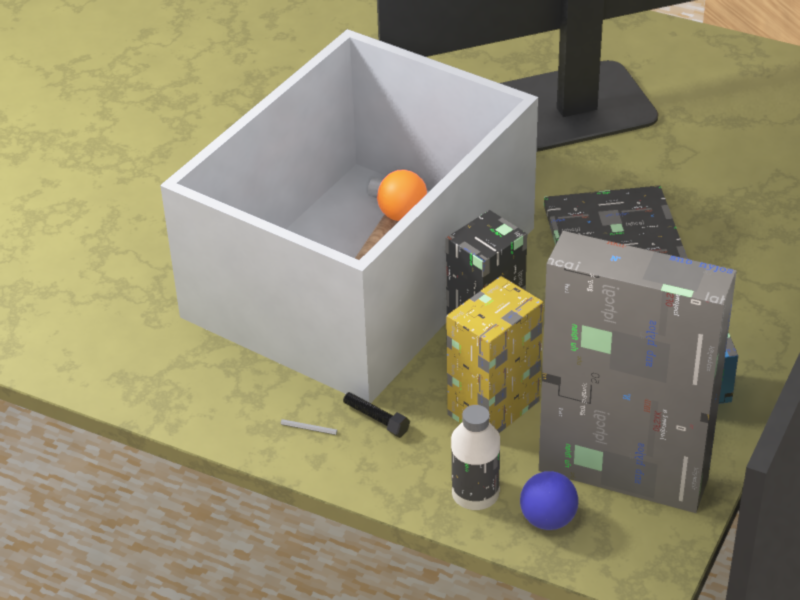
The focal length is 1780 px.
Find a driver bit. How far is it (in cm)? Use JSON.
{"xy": [309, 427], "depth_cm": 216.4}
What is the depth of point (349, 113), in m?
2.481
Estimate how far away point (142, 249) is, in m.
2.428
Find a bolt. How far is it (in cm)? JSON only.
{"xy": [380, 415], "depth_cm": 215.9}
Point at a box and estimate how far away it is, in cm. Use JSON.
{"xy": [632, 368], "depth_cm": 194.1}
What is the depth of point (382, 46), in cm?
238.7
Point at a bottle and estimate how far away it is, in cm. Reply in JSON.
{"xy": [475, 460], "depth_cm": 200.9}
